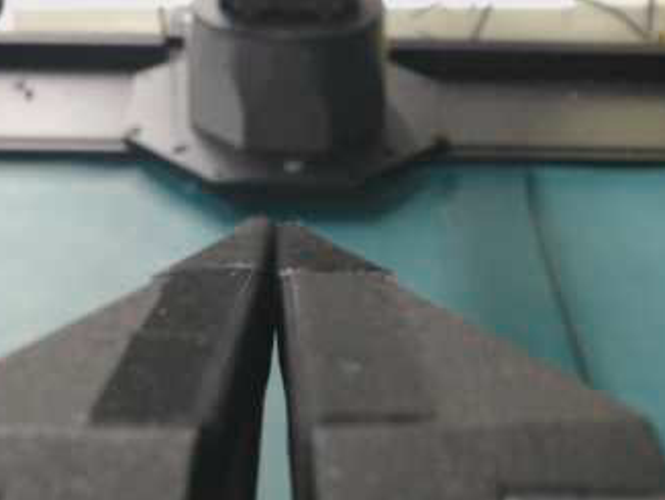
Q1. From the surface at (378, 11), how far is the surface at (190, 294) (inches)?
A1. Approximately 27 inches.

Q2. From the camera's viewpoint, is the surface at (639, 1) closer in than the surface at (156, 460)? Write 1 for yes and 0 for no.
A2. 0

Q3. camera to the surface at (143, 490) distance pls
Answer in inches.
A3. Approximately 3 inches.

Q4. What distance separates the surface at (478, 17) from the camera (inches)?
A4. Approximately 51 inches.

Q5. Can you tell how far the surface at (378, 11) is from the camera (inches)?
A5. Approximately 31 inches.

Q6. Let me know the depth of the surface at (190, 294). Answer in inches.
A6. Approximately 5 inches.

